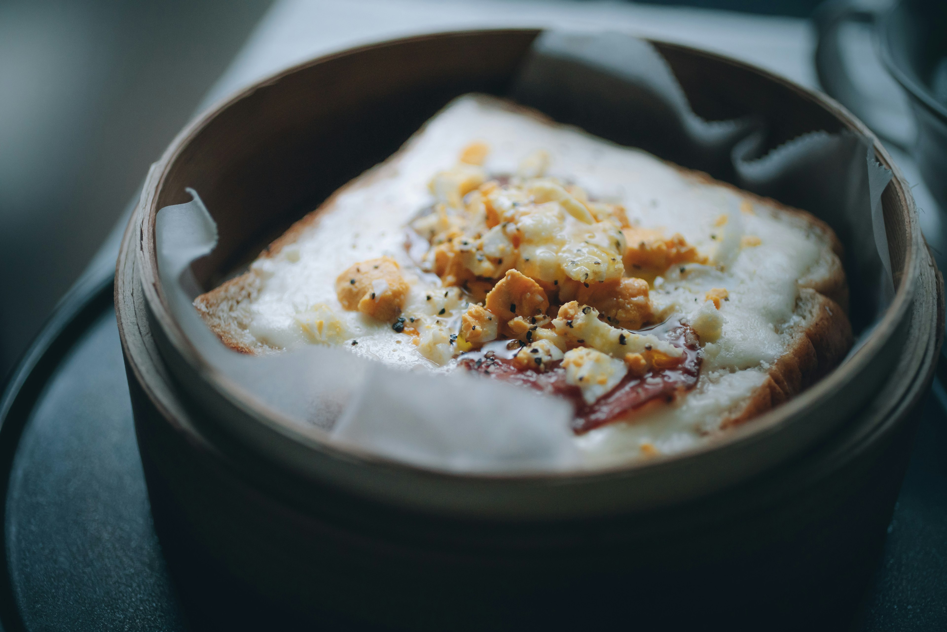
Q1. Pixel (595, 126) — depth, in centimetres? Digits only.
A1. 29.1

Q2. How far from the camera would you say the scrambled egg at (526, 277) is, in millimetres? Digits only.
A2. 203

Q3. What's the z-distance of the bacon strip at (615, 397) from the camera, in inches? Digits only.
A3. 7.4

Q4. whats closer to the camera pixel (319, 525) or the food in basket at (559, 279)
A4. pixel (319, 525)

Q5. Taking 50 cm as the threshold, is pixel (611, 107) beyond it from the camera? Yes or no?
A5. No

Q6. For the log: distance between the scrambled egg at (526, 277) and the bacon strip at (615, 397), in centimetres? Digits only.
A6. 3.2

